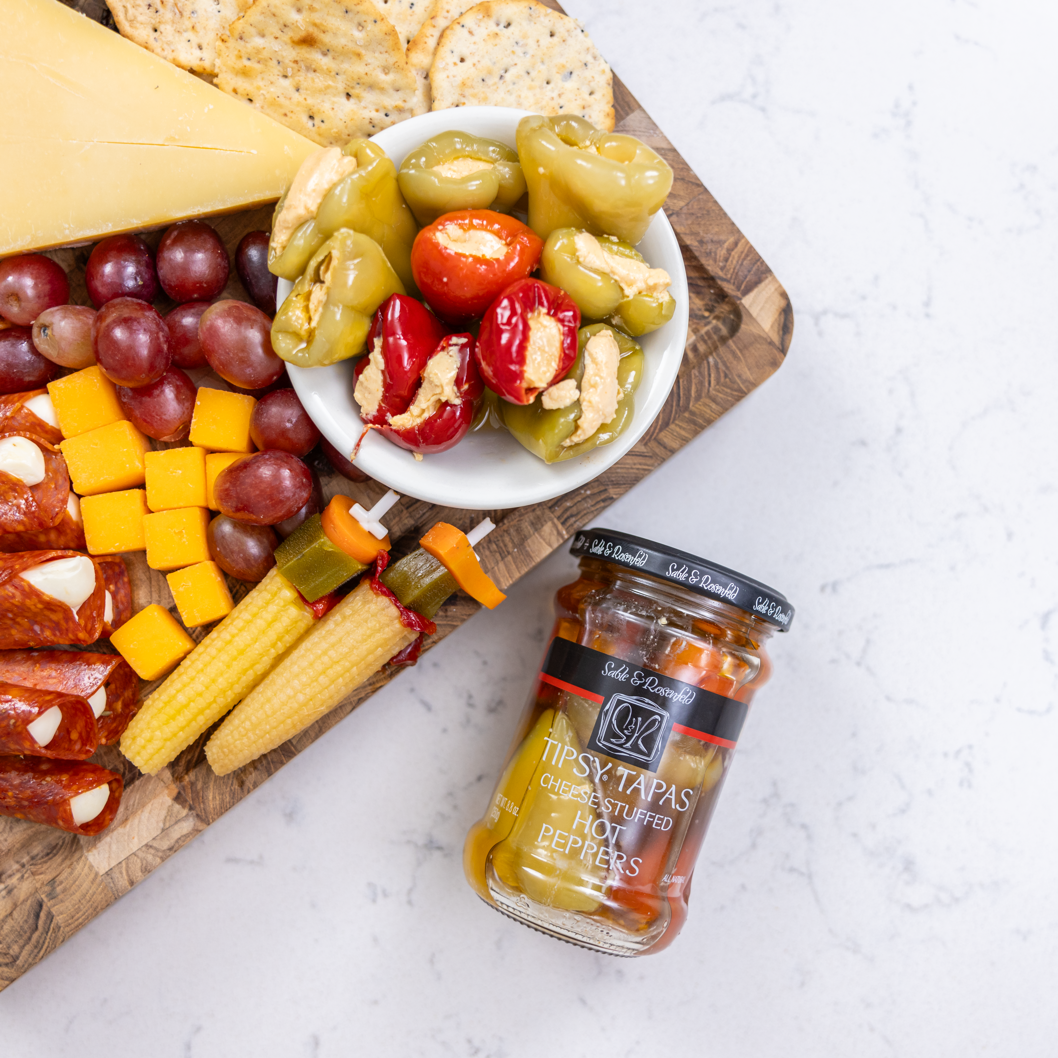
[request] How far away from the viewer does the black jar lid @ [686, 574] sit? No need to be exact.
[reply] approximately 34 centimetres
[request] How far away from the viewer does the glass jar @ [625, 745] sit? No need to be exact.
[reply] approximately 34 centimetres
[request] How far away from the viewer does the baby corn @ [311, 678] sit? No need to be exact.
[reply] approximately 36 centimetres
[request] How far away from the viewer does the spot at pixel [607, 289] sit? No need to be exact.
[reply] approximately 31 centimetres
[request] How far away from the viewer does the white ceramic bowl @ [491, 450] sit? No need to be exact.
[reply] approximately 34 centimetres
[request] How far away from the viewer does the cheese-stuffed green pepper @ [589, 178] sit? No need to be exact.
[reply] approximately 30 centimetres
